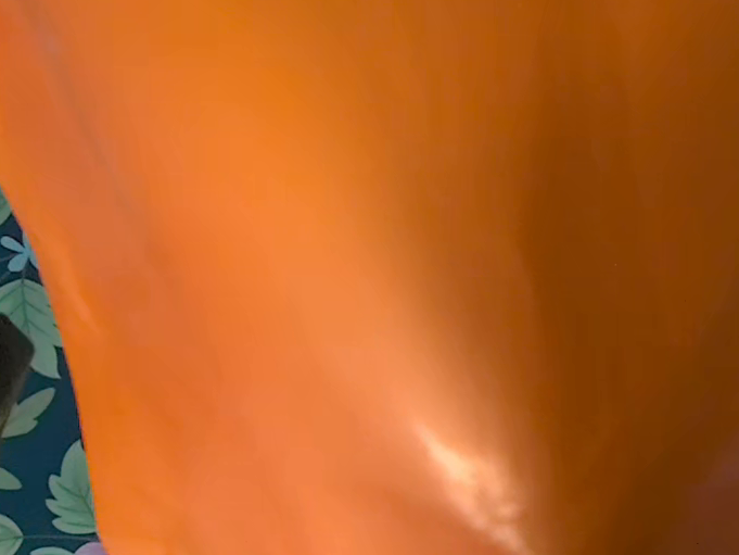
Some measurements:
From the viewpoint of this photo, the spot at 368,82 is 2.2 inches away.
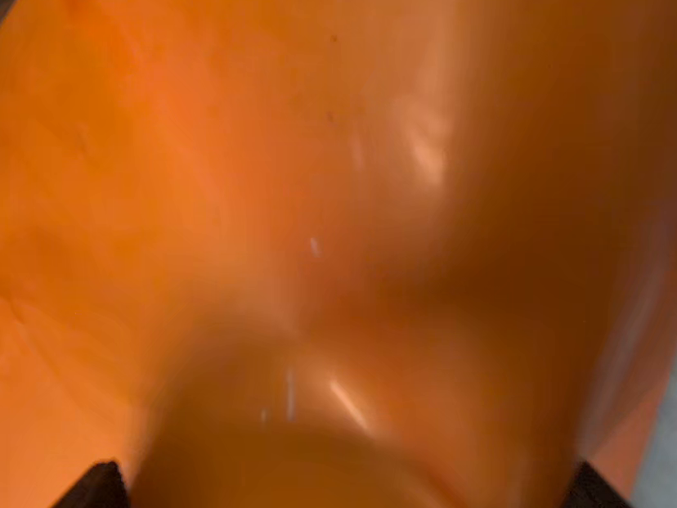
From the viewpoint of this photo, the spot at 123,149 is 3.8 inches away.
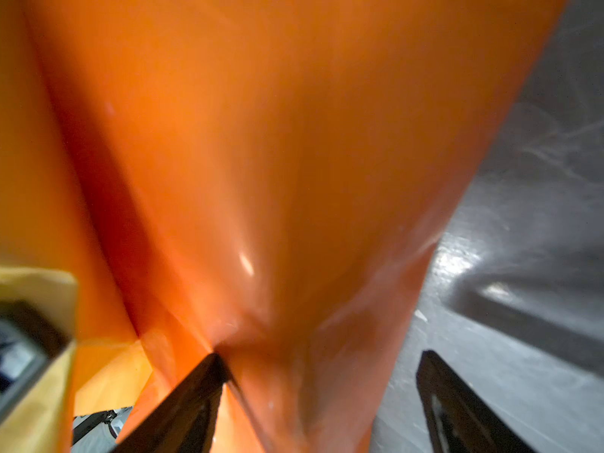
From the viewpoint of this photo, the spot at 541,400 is 3.6 inches away.
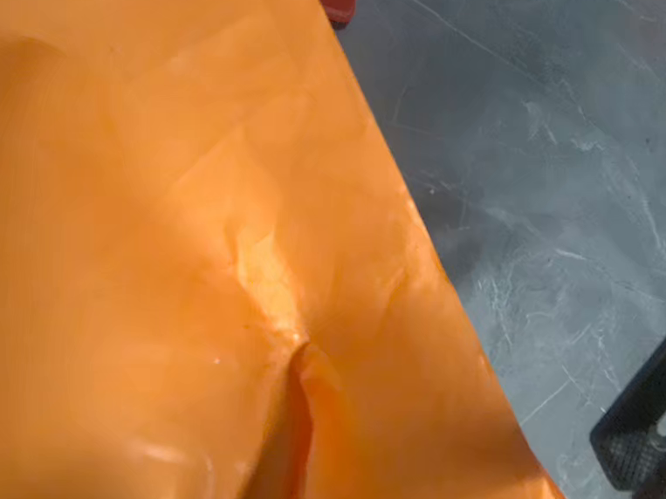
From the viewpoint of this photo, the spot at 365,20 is 10.9 inches away.
